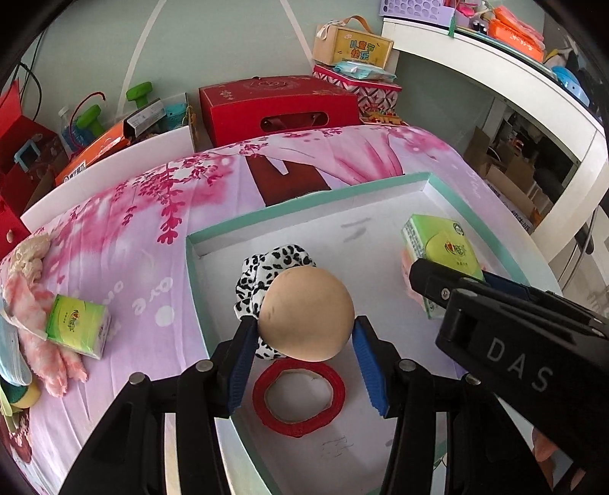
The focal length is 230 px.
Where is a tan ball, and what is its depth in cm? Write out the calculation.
Position in the image: (306, 312)
Opposite edges: (266, 293), (350, 334)
Apparent span = sqrt((350 - 266)^2 + (334 - 293)^2) = 93 px
Real span: about 4.6 cm
Depth = focal length * real span / apparent span = 230 * 4.6 / 93 = 11.4 cm
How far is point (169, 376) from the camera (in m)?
0.14
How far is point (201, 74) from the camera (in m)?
0.42
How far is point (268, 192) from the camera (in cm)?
25.4
